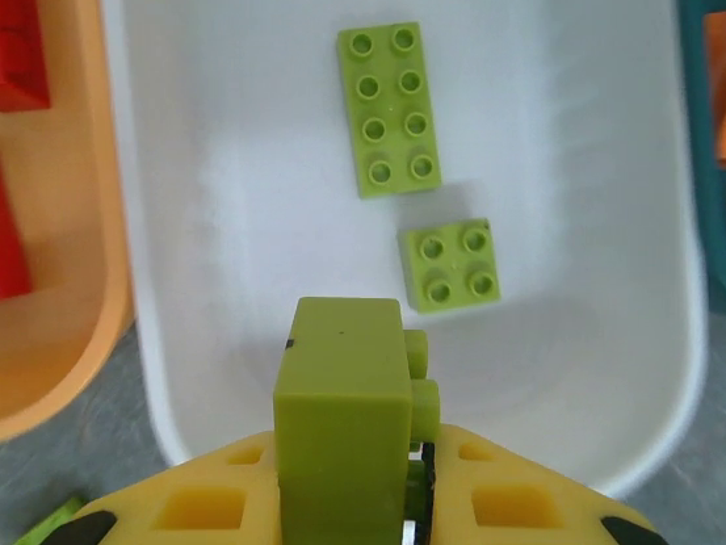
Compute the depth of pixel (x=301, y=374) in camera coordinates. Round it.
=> Its depth is about 7 centimetres.
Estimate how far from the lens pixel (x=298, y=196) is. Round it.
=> I'd say 20 centimetres.
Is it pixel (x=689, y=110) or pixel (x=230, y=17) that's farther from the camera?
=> Pixel (x=230, y=17) is the more distant one.
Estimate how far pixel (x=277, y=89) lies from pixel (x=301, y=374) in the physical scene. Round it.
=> I get 15 centimetres.
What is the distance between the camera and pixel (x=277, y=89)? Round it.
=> Maybe 20 centimetres.
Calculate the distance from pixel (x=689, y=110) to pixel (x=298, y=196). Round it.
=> About 13 centimetres apart.
